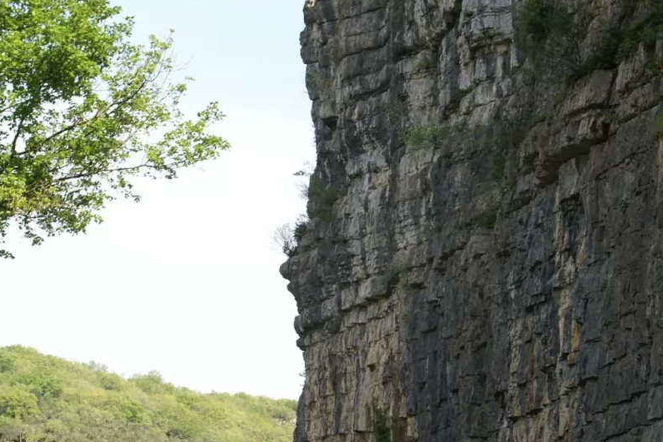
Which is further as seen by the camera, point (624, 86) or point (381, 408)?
point (381, 408)

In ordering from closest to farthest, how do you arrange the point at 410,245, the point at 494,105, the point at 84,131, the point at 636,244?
the point at 84,131, the point at 636,244, the point at 494,105, the point at 410,245

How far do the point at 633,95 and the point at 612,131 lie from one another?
1.67 m

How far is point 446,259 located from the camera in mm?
52329

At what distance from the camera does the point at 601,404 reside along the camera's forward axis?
1314 inches

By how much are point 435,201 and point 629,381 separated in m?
25.6

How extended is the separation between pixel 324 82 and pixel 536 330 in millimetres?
36494

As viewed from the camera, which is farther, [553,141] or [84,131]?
[553,141]

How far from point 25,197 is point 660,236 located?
1569cm

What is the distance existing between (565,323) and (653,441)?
8367 mm

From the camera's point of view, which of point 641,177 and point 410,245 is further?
point 410,245

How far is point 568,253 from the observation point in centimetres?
3784

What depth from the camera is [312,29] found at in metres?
77.6

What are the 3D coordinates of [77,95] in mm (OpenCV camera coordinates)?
(-4296, -2118, 22970)

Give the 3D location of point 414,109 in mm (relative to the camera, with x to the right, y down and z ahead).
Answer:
(3894, -5225, 63325)

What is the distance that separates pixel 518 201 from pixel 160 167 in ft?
70.6

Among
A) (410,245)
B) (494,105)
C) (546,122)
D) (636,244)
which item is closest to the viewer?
(636,244)

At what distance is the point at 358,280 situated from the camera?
69544mm

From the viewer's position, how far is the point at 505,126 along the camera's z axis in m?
49.3

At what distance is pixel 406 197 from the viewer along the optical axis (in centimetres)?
6302

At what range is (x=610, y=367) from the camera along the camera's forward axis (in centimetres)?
3327

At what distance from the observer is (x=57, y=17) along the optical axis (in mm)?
22643

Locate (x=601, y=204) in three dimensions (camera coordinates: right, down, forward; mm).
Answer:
(7121, -439, 35330)
